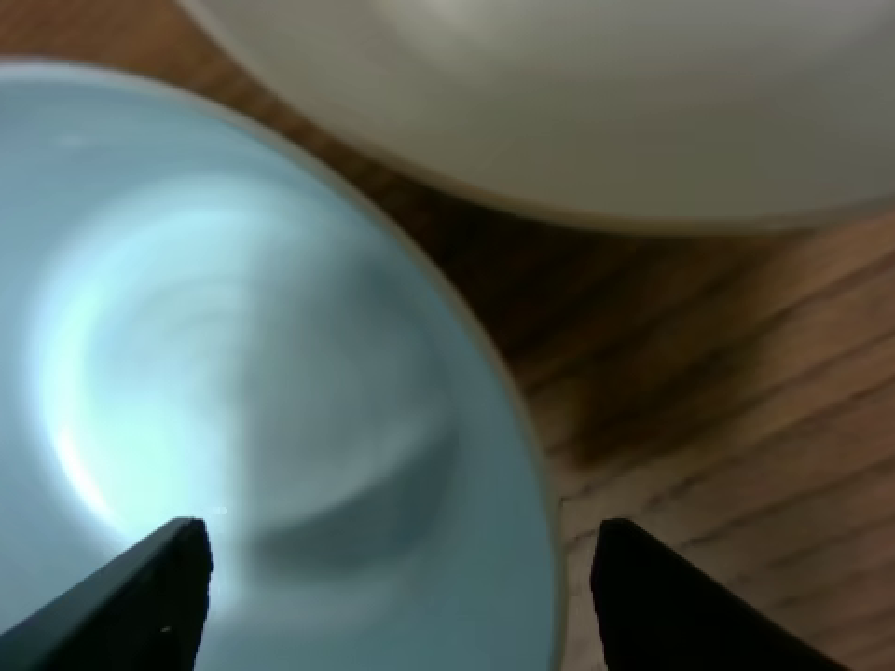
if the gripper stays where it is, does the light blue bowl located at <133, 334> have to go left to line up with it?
nope

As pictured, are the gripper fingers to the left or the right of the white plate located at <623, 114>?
left

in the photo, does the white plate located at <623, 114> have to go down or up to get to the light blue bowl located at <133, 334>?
down

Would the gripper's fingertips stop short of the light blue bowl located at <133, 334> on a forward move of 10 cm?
nope

